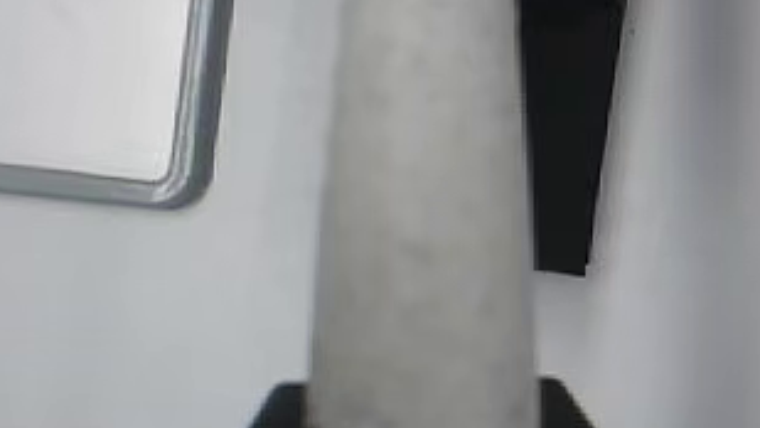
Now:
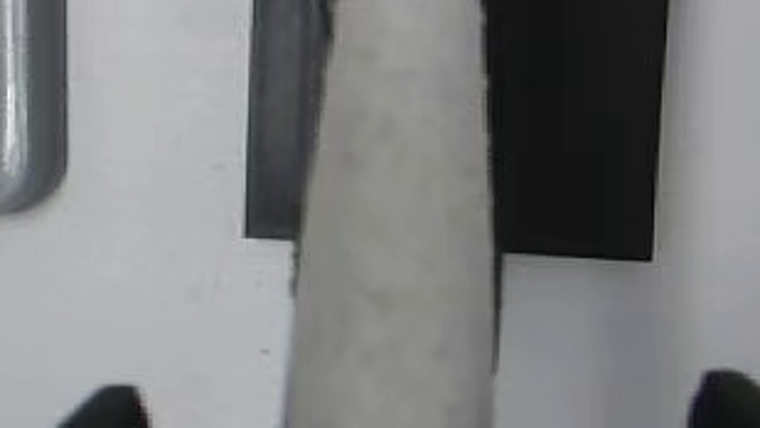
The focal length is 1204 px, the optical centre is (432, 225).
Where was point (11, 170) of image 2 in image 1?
[175, 182]
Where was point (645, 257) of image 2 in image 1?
[582, 273]
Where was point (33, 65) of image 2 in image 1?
[199, 114]
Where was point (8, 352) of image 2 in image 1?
[156, 302]
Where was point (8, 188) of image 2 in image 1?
[171, 192]
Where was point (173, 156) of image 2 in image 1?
[281, 181]
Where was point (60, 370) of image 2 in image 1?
[189, 316]
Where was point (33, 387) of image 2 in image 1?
[170, 326]
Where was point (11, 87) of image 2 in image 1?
[184, 127]
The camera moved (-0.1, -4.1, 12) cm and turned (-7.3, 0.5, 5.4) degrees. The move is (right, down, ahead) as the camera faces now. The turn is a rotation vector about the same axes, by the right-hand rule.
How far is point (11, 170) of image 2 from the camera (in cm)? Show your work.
Match in image 1: (175, 182)
Lens distortion: small
Without the rotation = (175, 182) rotated by (7.3, -0.5, -5.4) degrees = (151, 52)
Parallax in x = 151 - 11 = 140 px
Pixels from centre = 151 - 432 = -281 px
Depth = (focal length * move right - pixels from centre * move ahead) / parallax = (1204 * (-0.1) - (-281) * 12) / 140 = (-120.4 - (-3372)) / 140 = 3251.6 / 140 = 23.2 cm
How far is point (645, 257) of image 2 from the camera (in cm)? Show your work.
Match in image 1: (582, 273)
Lens distortion: small
Without the rotation = (582, 273) rotated by (7.3, -0.5, -5.4) degrees = (569, 106)
Parallax in y = 106 - 257 = -151 px
Pixels from centre = 106 - 225 = -119 px
Depth = (focal length * move down - pixels from centre * move ahead) / parallax = (1204 * (-4.1) - (-119) * 12) / (-151) = (-4936.4 - (-1428)) / (-151) = -3508.4 / (-151) = 23.2 cm
